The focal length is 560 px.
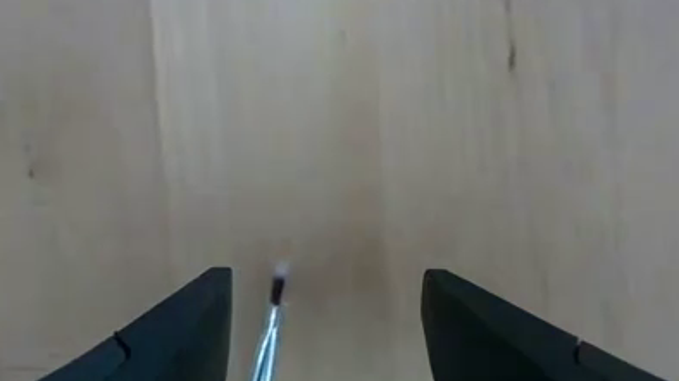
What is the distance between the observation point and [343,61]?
0.117 metres

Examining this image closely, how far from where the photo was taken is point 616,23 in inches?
4.60

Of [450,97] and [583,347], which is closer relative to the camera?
[583,347]

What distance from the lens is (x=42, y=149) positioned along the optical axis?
119 millimetres

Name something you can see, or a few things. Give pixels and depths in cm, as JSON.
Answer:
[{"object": "thin paintbrush", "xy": [264, 371], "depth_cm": 12.2}]

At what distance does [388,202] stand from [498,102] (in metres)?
0.030

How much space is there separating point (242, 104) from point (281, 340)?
2.05 inches

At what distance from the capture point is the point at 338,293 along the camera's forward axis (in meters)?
0.121

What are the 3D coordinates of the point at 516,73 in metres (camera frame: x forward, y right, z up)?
(0.118, 0.035, 0.024)

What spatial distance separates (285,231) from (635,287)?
72 millimetres

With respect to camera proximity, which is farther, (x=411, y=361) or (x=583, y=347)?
(x=411, y=361)

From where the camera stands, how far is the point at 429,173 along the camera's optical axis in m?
0.119

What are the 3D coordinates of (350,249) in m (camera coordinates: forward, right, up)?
(0.120, 0.002, -0.013)

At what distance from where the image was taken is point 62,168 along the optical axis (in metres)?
0.119

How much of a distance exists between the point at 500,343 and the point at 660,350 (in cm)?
6.2

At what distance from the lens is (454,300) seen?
92mm

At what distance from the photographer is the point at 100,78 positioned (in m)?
0.118
